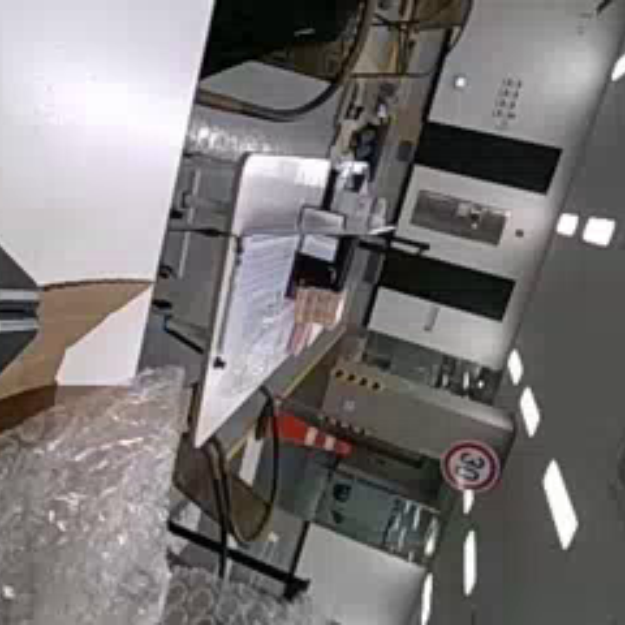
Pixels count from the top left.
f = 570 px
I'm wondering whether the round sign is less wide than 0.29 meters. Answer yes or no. No.
